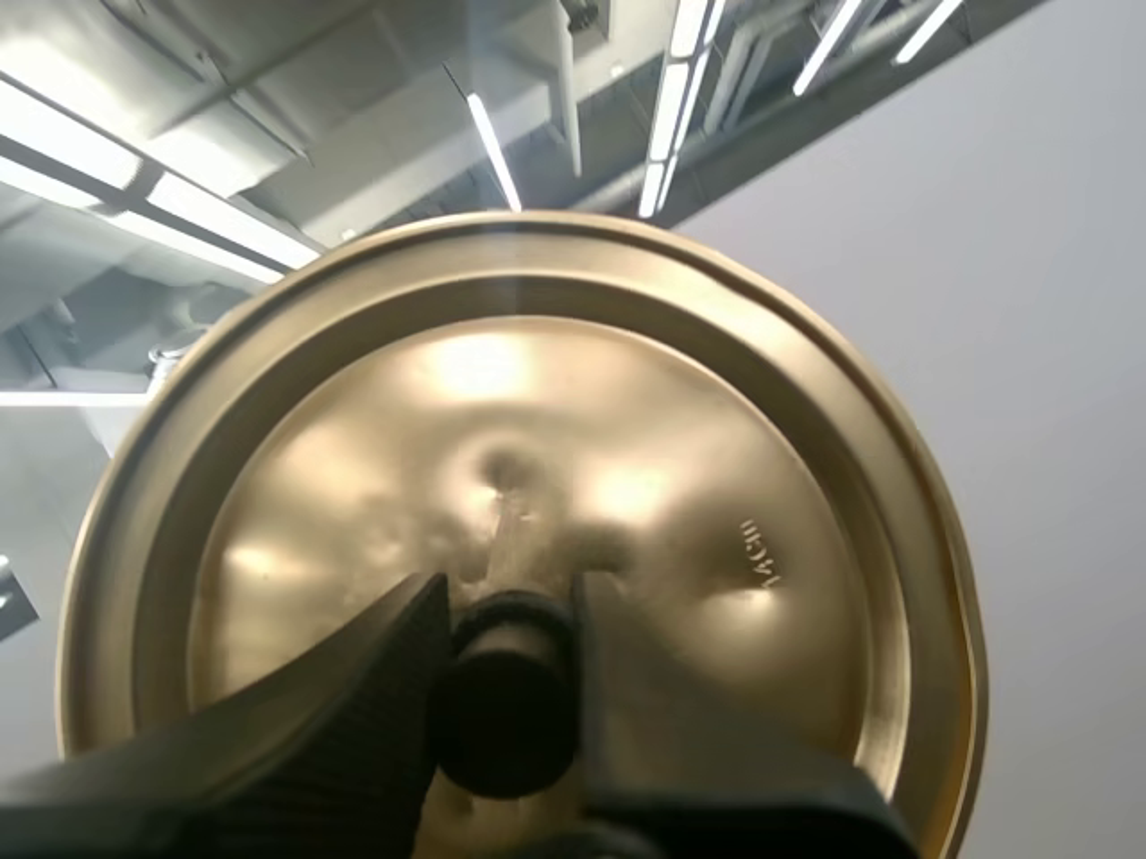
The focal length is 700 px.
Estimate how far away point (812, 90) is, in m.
3.689
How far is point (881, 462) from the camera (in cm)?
13.0
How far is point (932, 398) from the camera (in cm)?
45.2
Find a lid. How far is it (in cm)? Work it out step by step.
Location: (498, 401)
Edges: (117, 457), (968, 560)
Apparent size = √((968 − 117)² + (560 − 457)²) = 857 px
Real size ≈ 16.2 cm
Depth = focal length × real size ÷ apparent size = 700 × 16.2 ÷ 857 = 13.2 cm
